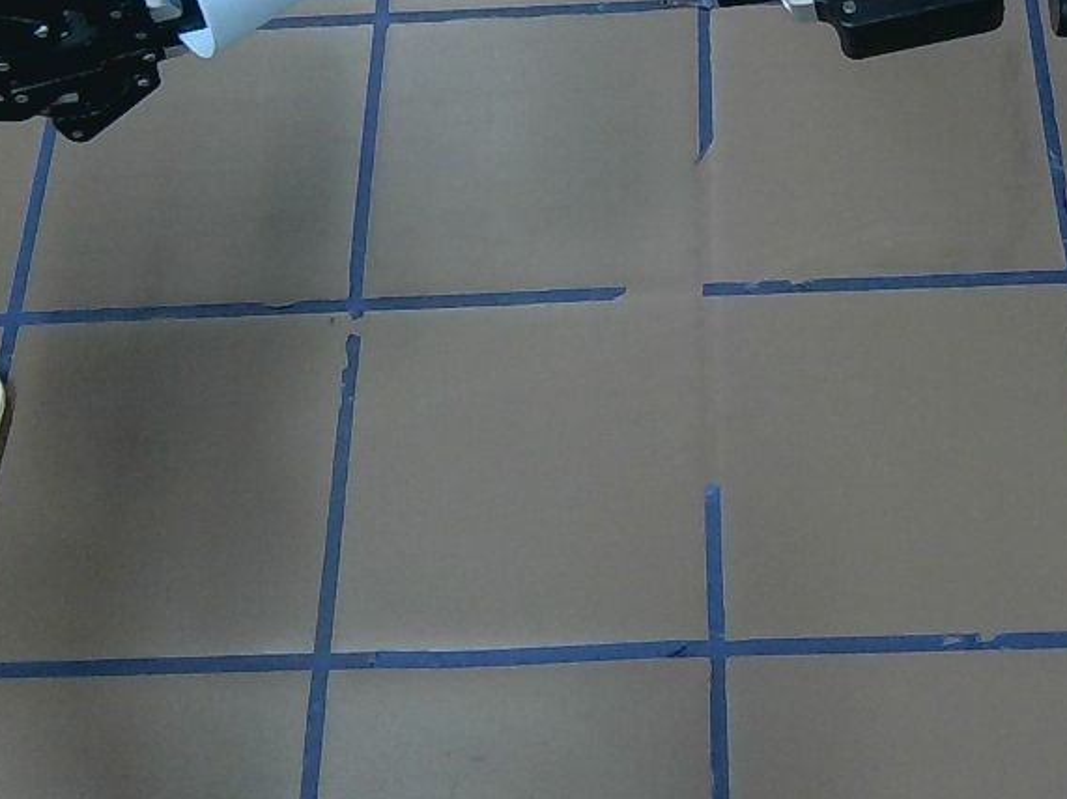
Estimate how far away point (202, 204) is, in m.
0.936
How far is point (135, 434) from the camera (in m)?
0.864
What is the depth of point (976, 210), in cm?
90.1
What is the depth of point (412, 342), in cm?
87.9
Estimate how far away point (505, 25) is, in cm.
98.5
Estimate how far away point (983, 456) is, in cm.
82.9
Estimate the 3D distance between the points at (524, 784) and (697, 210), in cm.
39.1
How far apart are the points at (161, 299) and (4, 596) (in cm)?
21.5
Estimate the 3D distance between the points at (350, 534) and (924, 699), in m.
0.368
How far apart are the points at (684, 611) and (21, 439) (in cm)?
45.6
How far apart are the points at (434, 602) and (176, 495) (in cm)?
18.6
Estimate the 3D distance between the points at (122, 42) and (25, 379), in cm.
39.9
